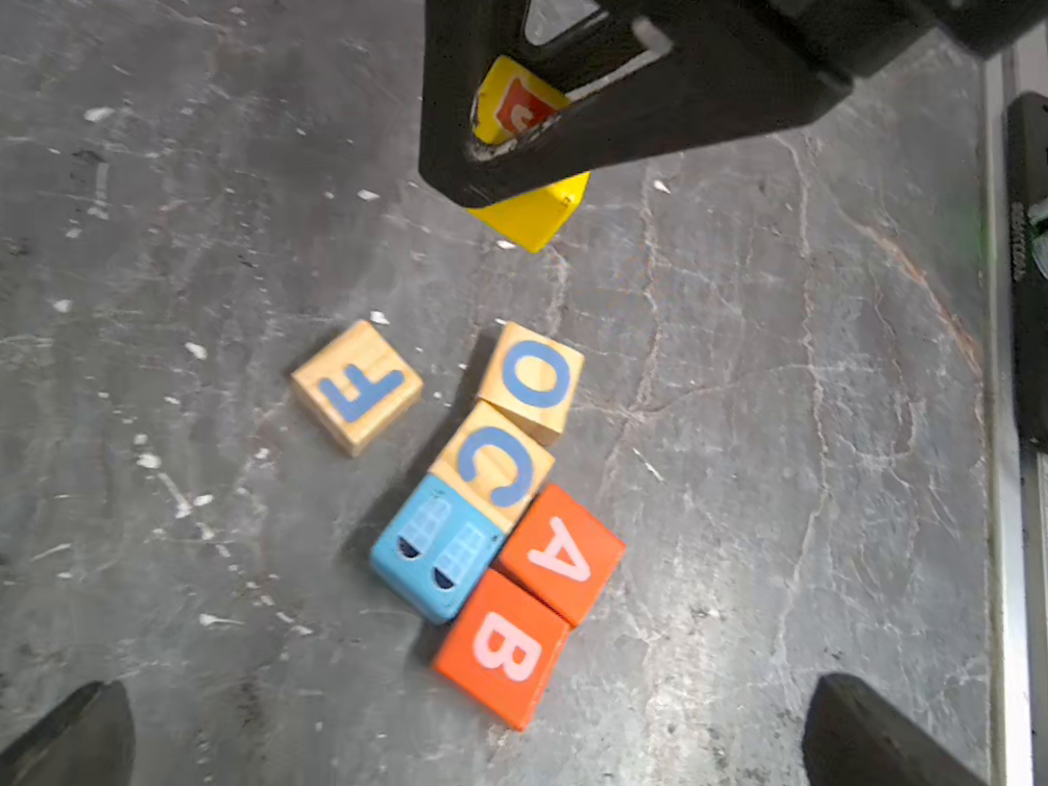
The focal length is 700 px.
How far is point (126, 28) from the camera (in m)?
0.288
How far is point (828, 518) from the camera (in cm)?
25.0
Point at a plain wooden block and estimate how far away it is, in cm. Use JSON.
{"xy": [529, 386], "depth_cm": 23.4}
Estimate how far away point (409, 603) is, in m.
0.205
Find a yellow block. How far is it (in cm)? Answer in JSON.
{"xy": [515, 99], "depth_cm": 14.9}
